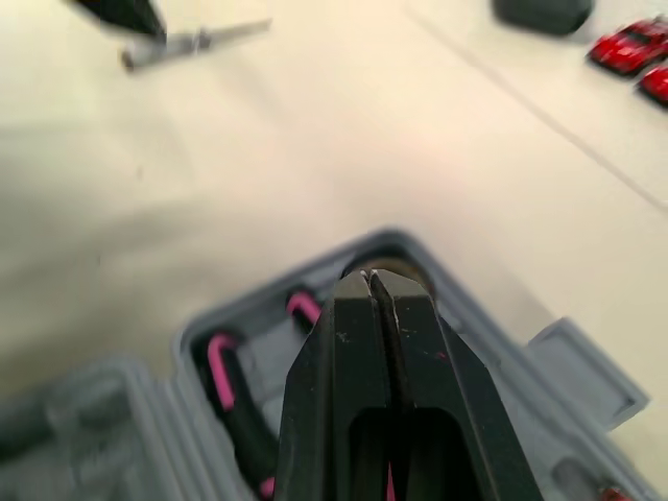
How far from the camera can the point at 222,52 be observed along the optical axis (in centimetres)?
33.1

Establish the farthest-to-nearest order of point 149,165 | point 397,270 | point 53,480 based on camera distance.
point 149,165 → point 397,270 → point 53,480

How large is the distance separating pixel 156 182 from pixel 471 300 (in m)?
0.184

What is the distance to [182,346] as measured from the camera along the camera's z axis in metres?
0.160

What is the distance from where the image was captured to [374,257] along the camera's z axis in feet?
0.644

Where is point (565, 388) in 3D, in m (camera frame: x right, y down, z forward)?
(0.087, 0.052, 0.154)

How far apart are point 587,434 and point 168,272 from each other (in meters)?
0.189

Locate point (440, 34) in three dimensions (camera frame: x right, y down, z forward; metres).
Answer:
(0.100, -0.206, 0.388)

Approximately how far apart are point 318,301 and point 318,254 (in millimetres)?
37

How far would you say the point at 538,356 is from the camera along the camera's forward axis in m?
0.163

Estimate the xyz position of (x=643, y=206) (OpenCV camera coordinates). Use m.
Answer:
(0.195, -0.029, 0.257)

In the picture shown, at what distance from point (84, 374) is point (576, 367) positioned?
183 millimetres

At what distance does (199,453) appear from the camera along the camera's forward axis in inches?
5.51

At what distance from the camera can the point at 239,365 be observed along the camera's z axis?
0.539 feet

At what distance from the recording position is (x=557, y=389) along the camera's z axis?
0.151m

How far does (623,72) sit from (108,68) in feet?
1.411

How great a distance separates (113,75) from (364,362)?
1.069 feet

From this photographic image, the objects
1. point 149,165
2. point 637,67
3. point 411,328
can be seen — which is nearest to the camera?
point 411,328

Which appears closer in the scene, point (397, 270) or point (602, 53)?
point (397, 270)

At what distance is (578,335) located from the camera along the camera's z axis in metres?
0.161

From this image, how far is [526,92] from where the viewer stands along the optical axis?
334 millimetres

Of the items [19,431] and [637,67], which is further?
[637,67]

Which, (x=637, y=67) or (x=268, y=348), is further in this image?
(x=637, y=67)
